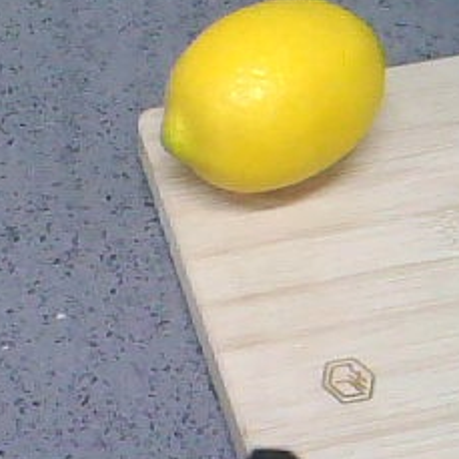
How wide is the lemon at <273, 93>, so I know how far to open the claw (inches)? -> Roughly 3.0 in.
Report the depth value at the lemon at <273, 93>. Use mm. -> Roughly 333 mm.
